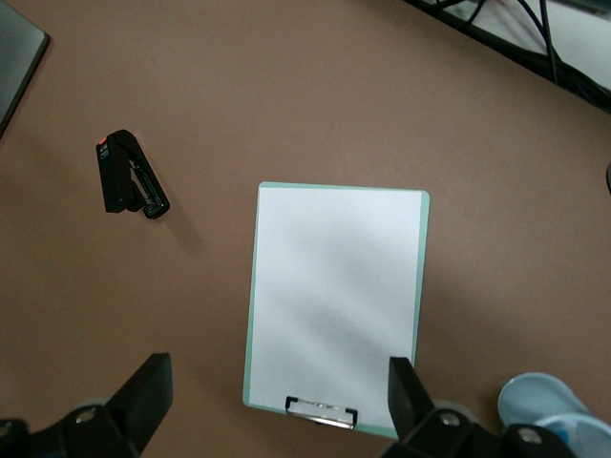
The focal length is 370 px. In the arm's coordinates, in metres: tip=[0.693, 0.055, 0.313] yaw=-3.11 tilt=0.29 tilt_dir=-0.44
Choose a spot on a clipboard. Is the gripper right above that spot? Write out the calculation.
Clipboard: at (338, 258)
Going straight down, the gripper lands at: (362, 281)
Error right in the picture ≈ -0.030 m
Error up in the picture ≈ 0.030 m
Picture right, in the arm's axes = (cos(yaw), sin(yaw)) = (cos(-3.11), sin(-3.11)) = (-1.000, -0.032)
Picture up, in the arm's axes = (-sin(yaw), cos(yaw)) = (0.032, -1.000)
Move = error right × picture right + error up × picture up = -0.030 × (-1.000, -0.032) + 0.030 × (0.032, -1.000) = (0.031, -0.029) m
Goal = tip + move = (0.693, 0.055) + (0.031, -0.029) = (0.724, 0.026) m
Distance to move = √(0.031² + (-0.029)²) = 0.042 m
Lined up (within 0.02 m)? 0.042 ≥ 0.02, so no
